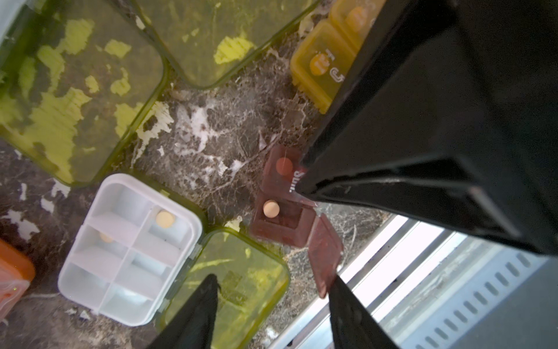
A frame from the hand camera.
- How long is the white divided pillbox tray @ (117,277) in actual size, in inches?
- Probably 4 in.
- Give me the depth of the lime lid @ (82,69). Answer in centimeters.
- Depth: 12 cm.
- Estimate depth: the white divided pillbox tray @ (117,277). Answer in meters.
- Roughly 0.12 m from the viewpoint.
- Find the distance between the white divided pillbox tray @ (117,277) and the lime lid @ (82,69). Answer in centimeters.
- Approximately 12 cm.
